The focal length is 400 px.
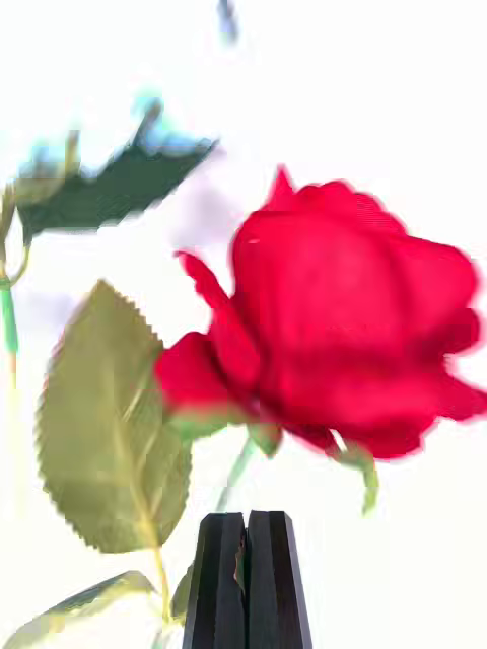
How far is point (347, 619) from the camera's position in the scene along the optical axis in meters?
0.234

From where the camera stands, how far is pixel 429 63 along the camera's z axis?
0.439ft

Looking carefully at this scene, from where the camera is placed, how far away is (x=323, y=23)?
13.3 centimetres

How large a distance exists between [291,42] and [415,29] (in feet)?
0.133

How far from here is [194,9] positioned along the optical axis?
13.6cm

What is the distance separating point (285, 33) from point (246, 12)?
15 mm

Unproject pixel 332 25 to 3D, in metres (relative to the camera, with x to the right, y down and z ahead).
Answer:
(0.032, -0.102, 0.133)

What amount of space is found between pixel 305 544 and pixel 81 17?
260mm

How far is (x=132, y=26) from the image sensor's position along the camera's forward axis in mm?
141

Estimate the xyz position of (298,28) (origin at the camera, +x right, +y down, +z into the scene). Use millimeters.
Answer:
(21, -102, 135)

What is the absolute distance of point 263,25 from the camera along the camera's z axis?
13.6 centimetres

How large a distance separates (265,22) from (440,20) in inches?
2.26

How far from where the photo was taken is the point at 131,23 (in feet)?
0.461

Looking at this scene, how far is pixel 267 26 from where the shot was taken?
13.6 cm

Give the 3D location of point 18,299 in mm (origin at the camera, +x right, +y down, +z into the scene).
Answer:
(-103, -12, 186)

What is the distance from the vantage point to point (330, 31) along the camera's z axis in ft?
0.440
